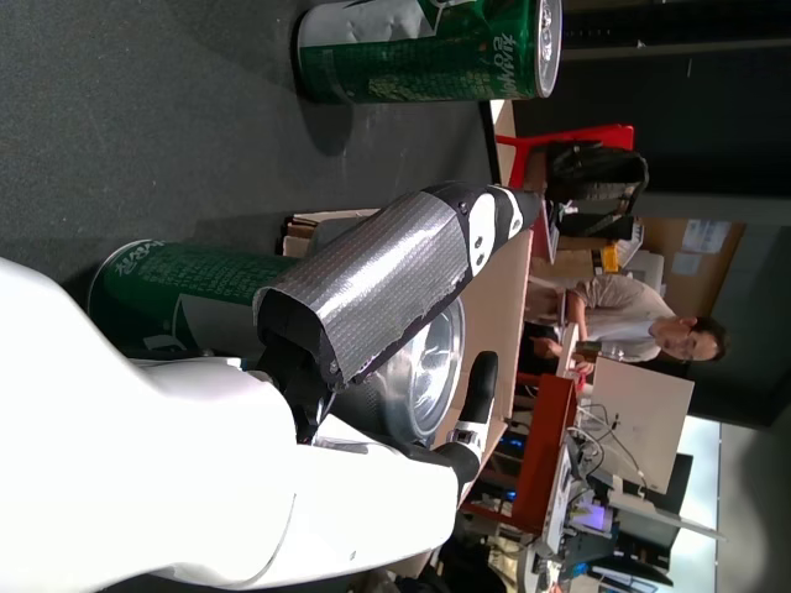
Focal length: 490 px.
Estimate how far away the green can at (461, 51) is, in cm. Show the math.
True size: about 13.1 cm
Edges: (297, 51), (559, 51)
Size in the image = 559 - 297 = 262 px
Depth = focal length * true size / size in the image = 490 * 13.1 / 262 = 24.5 cm
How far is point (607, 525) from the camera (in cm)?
154.7
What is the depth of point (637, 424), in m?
1.655
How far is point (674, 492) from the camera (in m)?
2.041
